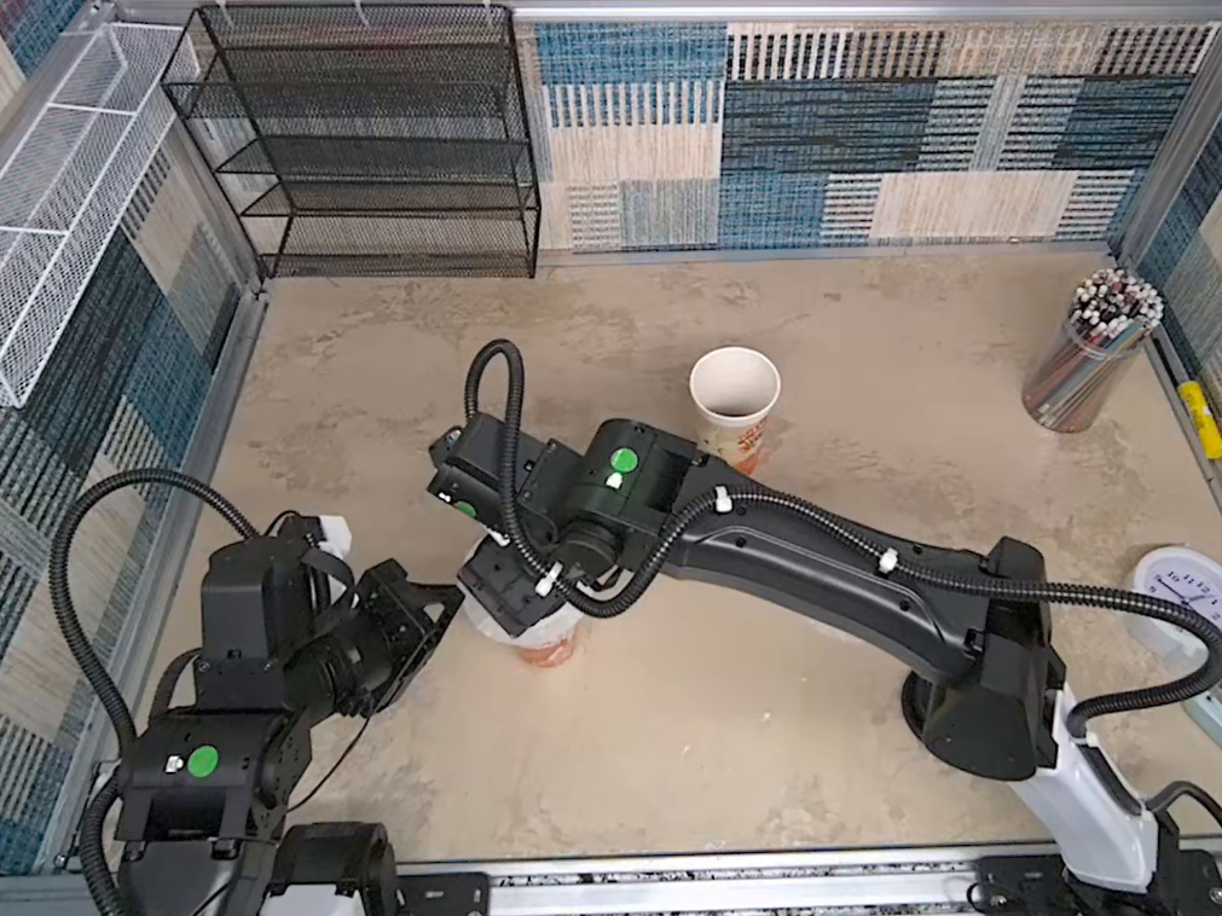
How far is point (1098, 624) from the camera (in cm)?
92.0
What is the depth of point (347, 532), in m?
0.705
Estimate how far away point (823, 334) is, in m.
1.151
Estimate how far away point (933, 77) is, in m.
1.076
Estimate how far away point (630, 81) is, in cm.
107.3
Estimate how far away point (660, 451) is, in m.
0.538
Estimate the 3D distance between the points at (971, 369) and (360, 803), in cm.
81.0
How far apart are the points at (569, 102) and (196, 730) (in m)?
0.790
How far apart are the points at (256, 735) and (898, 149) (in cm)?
95.7
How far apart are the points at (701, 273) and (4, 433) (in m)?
0.778
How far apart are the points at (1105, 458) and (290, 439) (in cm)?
92.9
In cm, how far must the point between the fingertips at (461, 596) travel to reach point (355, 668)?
13.7
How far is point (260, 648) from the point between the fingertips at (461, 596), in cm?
21.9
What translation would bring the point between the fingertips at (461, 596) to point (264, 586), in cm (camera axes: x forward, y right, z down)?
-20.1, -7.2, -6.0
